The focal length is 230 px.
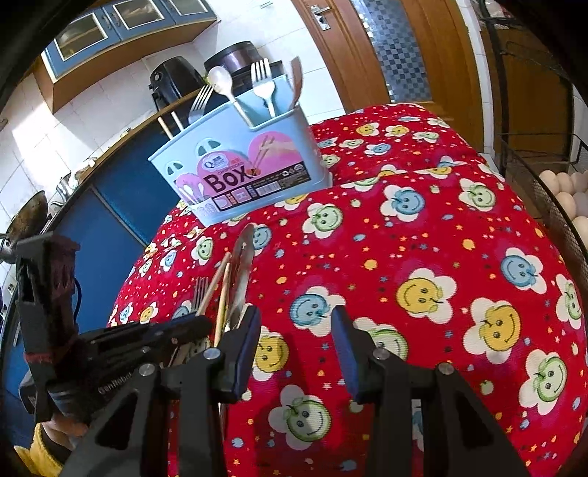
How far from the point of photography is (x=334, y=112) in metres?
1.22

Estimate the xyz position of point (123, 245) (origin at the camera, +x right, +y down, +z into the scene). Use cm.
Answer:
(-52.7, -2.9, 54.8)

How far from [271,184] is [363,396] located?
0.719 feet

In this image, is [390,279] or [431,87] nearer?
[390,279]

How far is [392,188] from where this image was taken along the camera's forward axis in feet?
0.59

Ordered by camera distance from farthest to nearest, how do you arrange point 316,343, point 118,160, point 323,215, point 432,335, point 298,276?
1. point 118,160
2. point 323,215
3. point 298,276
4. point 316,343
5. point 432,335

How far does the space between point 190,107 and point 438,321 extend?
948 millimetres

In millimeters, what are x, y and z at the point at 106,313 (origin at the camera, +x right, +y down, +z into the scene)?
(-577, 177, 492)

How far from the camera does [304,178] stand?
23.2cm

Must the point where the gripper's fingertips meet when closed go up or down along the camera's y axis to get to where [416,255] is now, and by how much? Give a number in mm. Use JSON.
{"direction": "up", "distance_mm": 36}

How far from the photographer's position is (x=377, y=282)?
0.14 metres

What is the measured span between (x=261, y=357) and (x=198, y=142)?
0.695 ft

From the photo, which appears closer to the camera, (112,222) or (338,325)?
(338,325)

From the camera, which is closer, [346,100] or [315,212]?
[315,212]

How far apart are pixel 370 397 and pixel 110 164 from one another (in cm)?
77.0

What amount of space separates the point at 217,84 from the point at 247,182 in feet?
0.47

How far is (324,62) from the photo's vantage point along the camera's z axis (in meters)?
0.94

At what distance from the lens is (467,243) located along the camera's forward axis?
123 mm

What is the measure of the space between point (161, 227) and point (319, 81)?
1.26m

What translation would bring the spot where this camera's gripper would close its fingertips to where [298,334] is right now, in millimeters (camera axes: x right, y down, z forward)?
(1, 16, 15)

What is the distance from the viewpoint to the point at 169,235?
38.3cm

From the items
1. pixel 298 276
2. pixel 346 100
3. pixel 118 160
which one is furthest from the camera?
pixel 346 100

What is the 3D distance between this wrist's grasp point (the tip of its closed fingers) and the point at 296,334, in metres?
0.02

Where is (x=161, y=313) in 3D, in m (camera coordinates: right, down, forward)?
(-0.158, 0.069, 0.228)

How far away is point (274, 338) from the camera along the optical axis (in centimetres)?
15.1

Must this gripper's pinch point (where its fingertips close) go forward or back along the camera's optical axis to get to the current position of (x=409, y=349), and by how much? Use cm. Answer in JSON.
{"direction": "back", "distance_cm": 2.3}

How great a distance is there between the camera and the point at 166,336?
0.463ft
